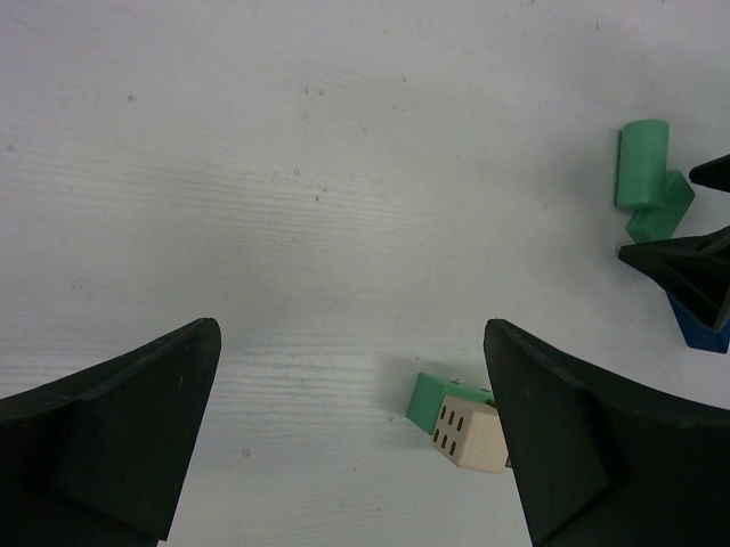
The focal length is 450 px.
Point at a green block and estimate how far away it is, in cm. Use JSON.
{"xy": [429, 392], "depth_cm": 25.6}
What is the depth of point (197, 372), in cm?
13.3
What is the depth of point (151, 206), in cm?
21.1
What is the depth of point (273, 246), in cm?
23.4
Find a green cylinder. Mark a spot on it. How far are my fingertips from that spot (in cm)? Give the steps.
Where the fingertips would meet: pixel (347, 350), depth ~ 14.8 cm
Green cylinder: pixel (645, 137), depth ~ 30.8 cm
Ahead = object depth - fingertip depth = 30.8 - 14.8 = 16.0 cm
Right of the fingertips ~ 19.9 cm
Down from the fingertips ~ -12.2 cm
Total distance = sqrt(ahead**2 + right**2 + down**2) = sqrt(16.0**2 + 19.9**2 + (-12.2)**2) = 28.3 cm
